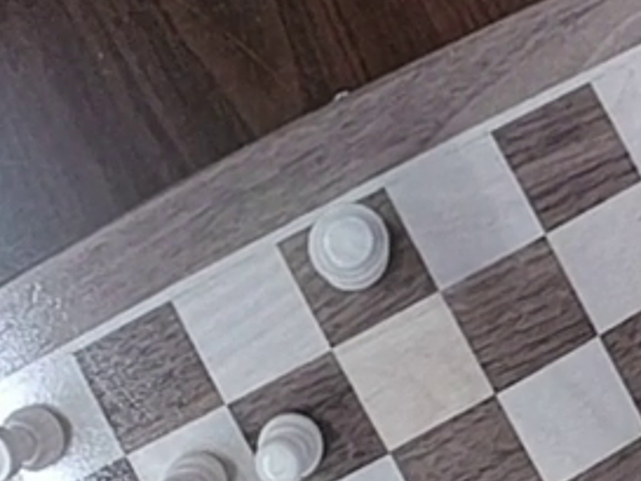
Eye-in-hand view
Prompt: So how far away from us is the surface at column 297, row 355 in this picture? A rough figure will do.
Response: Roughly 8in from the viewpoint.

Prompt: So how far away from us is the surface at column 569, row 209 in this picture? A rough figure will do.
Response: Roughly 8in from the viewpoint.

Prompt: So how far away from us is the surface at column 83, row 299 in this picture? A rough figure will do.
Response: Roughly 8in from the viewpoint.

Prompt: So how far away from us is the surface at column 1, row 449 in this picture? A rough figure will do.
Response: Roughly 7in from the viewpoint.

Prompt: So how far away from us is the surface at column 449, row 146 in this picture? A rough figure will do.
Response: Roughly 8in from the viewpoint.

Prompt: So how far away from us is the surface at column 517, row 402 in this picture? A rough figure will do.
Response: Roughly 8in from the viewpoint.

